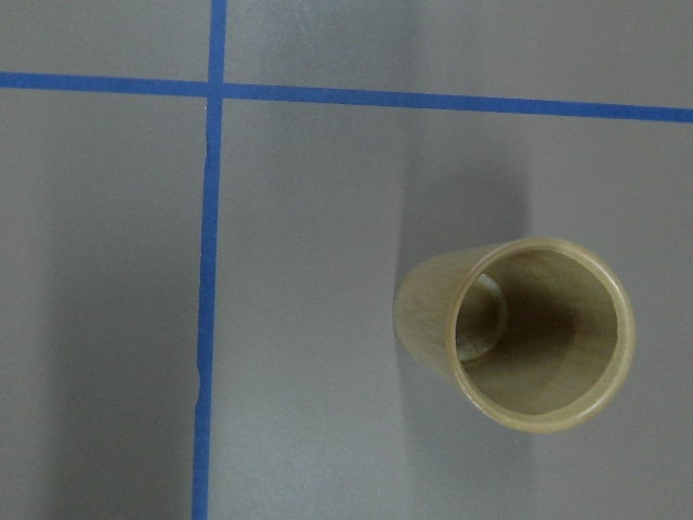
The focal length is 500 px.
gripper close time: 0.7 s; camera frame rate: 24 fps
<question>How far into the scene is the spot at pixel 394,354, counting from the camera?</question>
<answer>336 mm</answer>
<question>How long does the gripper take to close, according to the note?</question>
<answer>The gripper takes 0.7 s to close.</answer>
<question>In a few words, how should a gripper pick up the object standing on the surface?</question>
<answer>Grip the rim or sides gently</answer>
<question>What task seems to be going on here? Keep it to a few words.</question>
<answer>Possibly approaching a cup to grasp it</answer>
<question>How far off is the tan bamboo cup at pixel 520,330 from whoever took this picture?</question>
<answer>318 mm</answer>
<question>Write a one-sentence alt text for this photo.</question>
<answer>A tan, wood-look cup seen from above on a grey surface marked with crossing lines of blue tape.</answer>
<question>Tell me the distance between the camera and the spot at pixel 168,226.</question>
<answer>327 mm</answer>
